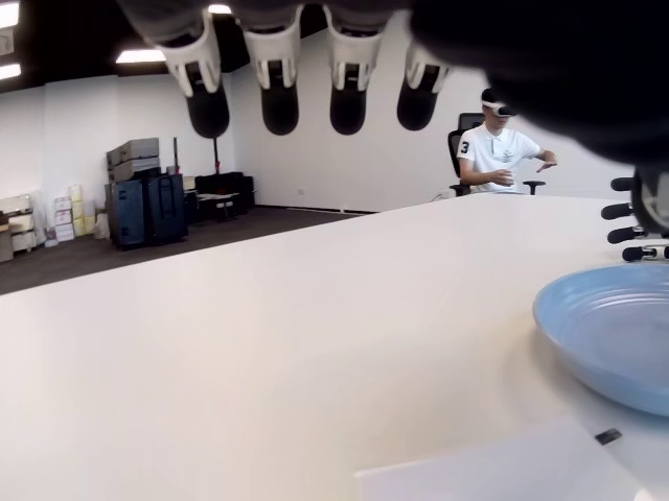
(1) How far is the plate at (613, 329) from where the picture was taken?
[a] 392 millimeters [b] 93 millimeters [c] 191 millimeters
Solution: c
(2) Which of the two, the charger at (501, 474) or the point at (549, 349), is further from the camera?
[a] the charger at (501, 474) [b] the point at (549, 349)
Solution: b
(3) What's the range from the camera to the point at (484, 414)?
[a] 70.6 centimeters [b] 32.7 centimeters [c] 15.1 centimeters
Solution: c
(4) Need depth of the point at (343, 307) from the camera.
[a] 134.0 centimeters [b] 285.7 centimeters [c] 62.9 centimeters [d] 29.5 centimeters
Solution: d
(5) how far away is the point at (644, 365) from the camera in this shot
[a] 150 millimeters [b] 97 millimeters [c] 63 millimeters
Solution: a
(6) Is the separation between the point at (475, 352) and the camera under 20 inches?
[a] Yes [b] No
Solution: a
